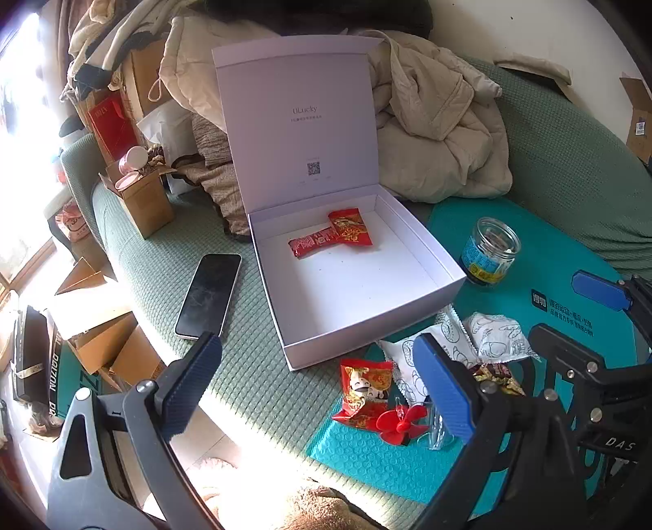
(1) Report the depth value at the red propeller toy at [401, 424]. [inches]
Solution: 7.3 in.
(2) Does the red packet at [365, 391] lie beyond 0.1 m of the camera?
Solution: Yes.
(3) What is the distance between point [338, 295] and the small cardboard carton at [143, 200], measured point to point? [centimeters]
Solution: 38.2 cm.
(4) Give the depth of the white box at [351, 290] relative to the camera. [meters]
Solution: 0.322 m.
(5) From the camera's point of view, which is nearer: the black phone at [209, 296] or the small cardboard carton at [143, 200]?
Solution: The black phone.
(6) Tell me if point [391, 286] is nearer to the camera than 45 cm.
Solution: Yes.
